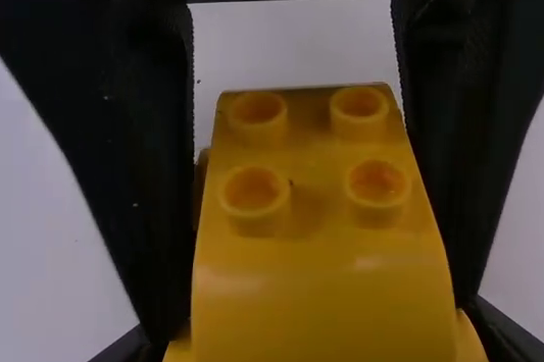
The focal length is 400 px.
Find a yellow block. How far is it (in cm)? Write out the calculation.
Position in the image: (325, 310)
Endpoints: (196, 248), (442, 246)
Span in pixels = sqrt((442 - 196)**2 + (248 - 246)**2) = 246 px
True span ~ 3.4 cm
Distance from the camera = focal length * true span / span in pixels = 400 * 3.4 / 246 = 5.5 cm
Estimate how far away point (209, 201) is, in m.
0.061
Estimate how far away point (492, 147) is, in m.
0.061
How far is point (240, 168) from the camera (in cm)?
5.9
